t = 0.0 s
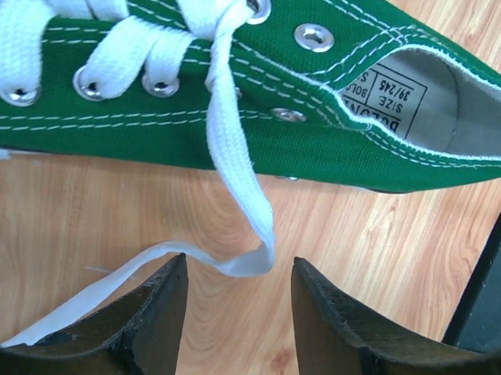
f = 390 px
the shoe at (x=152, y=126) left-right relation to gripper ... left
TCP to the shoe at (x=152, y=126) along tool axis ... 0.3 inches
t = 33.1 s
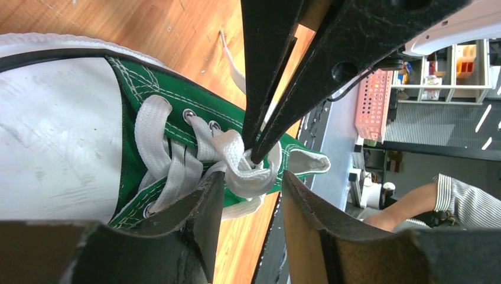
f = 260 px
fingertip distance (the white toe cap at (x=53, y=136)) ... 3.8 inches
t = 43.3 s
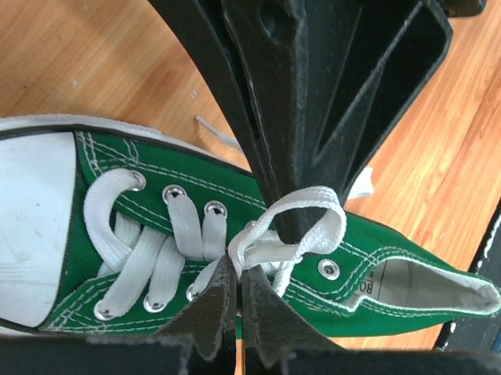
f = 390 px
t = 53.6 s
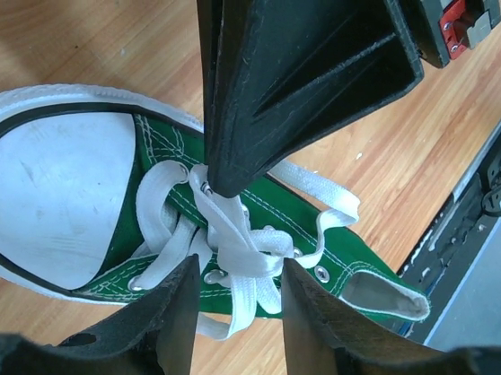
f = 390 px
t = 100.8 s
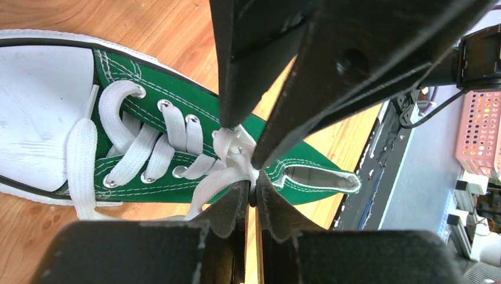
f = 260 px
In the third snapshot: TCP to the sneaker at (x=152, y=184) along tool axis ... 1.0 inches
